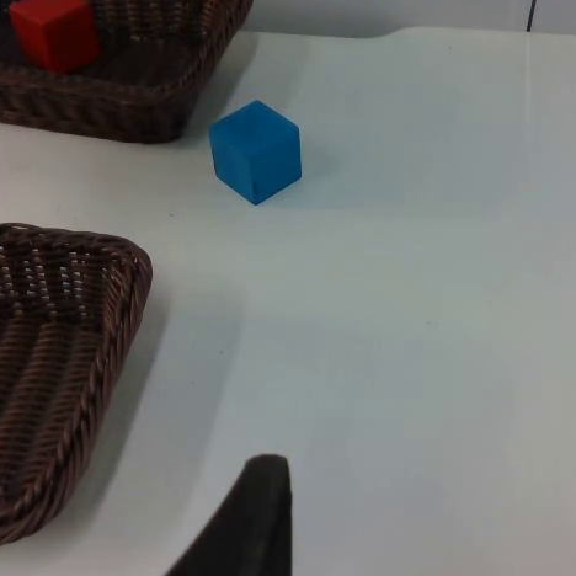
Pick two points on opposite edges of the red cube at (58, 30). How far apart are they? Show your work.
Actual size ~ 6.9 cm
Endpoints: (22, 47), (94, 15)
Apparent size = sqrt((94 - 22)**2 + (47 - 15)**2) = 79 px
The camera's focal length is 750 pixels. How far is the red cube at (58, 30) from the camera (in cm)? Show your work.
Distance from the camera = focal length * actual size / apparent size = 750 * 6.9 / 79 = 65.5 cm
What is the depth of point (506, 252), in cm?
53.5
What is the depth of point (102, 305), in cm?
47.3
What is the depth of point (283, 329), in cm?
49.3
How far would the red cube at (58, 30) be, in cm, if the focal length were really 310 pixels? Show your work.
Distance from the camera = focal length * actual size / apparent size = 310 * 6.9 / 79 = 27.1 cm
